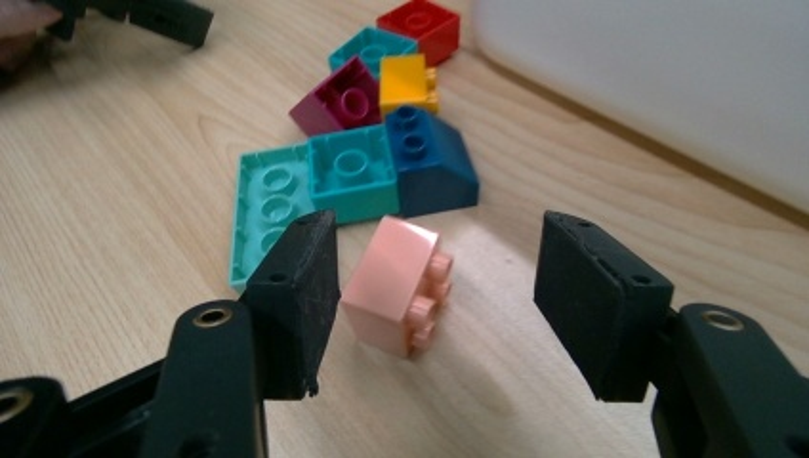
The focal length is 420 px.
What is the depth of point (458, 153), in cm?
16.1
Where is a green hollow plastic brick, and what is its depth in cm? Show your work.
Position in the image: (352, 168)
Opposite edges: (344, 132), (359, 219)
Size in the image = sqrt((359 - 344)^2 + (219 - 132)^2) = 88 px
Actual size ≈ 3.6 cm
Distance = focal length * actual size / size in the image = 420 * 3.6 / 88 = 17.2 cm
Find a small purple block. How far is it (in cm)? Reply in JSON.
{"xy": [338, 107], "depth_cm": 18.1}
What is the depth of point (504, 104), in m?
0.203
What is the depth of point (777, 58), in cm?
12.1
